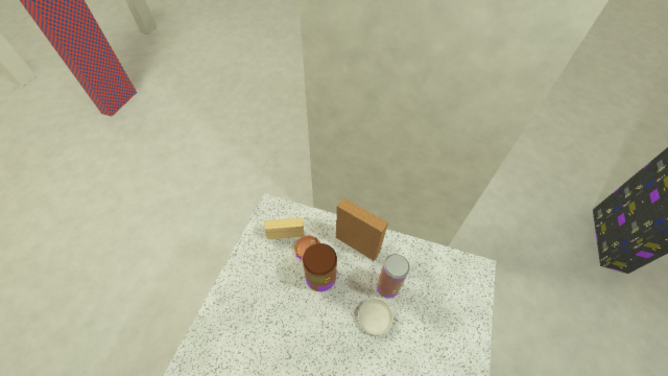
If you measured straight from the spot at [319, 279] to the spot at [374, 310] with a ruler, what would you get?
About 15.1 cm.
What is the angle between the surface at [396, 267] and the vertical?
About 90°.
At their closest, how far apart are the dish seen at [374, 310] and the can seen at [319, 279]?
About 7.9 cm.
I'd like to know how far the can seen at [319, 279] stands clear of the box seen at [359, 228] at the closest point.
About 6.9 cm.
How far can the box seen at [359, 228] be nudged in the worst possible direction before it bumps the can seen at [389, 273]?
About 4.4 cm.
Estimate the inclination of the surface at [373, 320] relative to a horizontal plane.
About 0°.
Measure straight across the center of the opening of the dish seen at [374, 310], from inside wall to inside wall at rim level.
About 7.5 cm.
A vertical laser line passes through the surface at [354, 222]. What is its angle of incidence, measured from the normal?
About 89°.
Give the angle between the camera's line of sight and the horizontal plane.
About 54°.
